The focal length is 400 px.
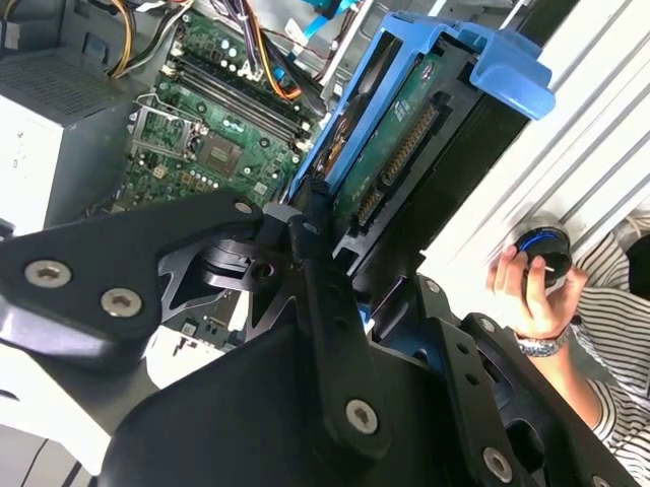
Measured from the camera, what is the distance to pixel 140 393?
2.55 inches

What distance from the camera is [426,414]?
0.078m

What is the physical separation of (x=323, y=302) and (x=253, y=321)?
0.031m

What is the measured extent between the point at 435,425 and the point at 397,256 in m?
0.059

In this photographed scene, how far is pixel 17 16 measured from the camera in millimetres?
342

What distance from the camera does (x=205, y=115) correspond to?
1.414ft

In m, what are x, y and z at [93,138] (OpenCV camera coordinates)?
(-0.207, -0.093, 0.360)

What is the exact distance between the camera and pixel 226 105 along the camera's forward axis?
1.351ft

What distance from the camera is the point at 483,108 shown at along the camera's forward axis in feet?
0.333

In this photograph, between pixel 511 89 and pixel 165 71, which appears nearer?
pixel 511 89

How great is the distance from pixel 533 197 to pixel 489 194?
0.053 meters

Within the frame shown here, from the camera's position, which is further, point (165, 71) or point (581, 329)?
point (581, 329)

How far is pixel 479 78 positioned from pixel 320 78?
0.287m

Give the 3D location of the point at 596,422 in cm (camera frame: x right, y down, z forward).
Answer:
(43.7, 29.0, 63.6)

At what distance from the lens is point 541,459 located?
0.283 feet

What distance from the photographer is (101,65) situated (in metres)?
0.413

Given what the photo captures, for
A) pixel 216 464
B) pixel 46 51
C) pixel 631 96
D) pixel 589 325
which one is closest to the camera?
pixel 216 464

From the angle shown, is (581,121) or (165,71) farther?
(581,121)

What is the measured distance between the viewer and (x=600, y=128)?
0.425 m

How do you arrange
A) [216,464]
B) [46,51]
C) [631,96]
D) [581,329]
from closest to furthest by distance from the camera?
[216,464]
[46,51]
[631,96]
[581,329]

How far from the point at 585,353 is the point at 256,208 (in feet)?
3.088

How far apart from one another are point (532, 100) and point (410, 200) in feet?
0.129

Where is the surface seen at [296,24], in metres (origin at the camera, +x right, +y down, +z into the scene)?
(-0.023, -0.186, 0.342)
